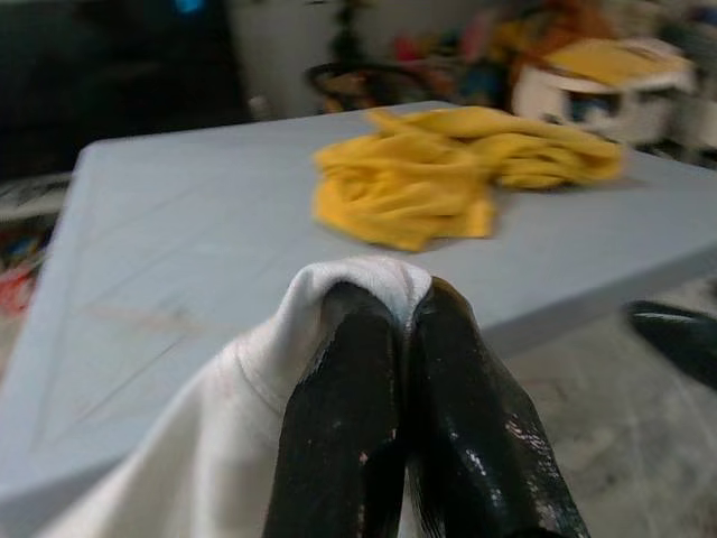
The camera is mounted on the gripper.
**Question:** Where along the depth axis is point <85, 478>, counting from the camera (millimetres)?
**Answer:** 255 mm.

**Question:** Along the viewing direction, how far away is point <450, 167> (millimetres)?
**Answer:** 470 mm.

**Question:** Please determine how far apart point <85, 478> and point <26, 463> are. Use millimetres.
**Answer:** 41 mm.

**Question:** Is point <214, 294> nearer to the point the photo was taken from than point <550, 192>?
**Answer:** Yes.

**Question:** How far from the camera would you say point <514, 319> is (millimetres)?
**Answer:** 353 mm.

